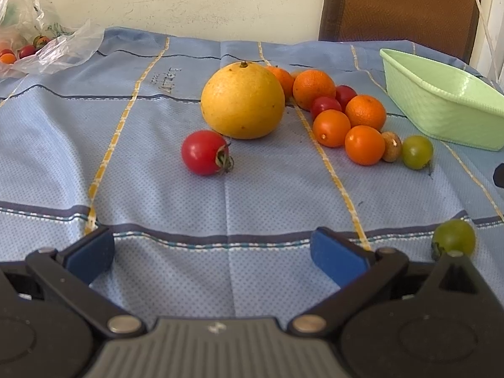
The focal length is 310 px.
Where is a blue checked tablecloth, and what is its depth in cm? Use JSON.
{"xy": [41, 129], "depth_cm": 22.7}
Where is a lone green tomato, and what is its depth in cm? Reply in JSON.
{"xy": [453, 237], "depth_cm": 13.2}
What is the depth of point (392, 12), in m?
0.461
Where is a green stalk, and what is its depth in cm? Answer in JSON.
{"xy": [223, 155], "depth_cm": 18.6}
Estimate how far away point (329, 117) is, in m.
0.229
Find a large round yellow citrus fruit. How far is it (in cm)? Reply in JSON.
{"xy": [242, 101], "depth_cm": 21.1}
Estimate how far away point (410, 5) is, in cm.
44.8
